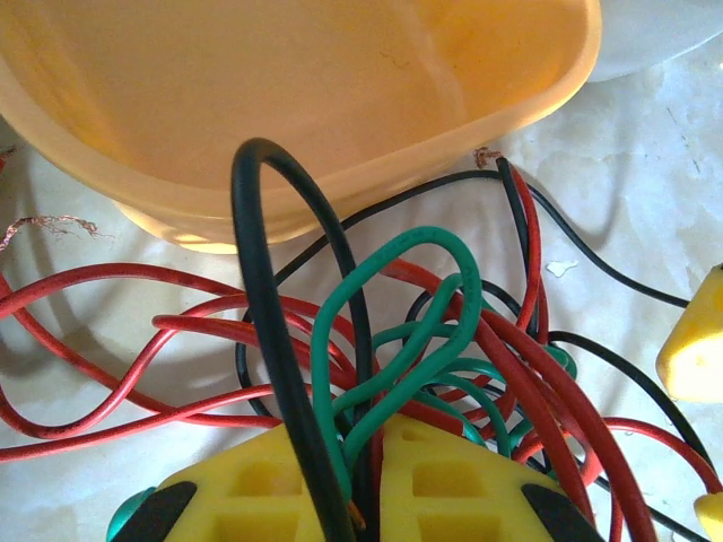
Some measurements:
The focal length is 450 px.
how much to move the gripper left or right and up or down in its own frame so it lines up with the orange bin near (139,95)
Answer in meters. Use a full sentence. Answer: The in-plane displacement from the gripper axis to the orange bin near (139,95) amounts to 0.07 meters to the left and 0.06 meters up.
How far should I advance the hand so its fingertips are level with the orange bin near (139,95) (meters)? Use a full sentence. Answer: Ignoring sideways offset, the orange bin near (139,95) is ahead of the fingertips along the gripper's axis by 0.09 meters.
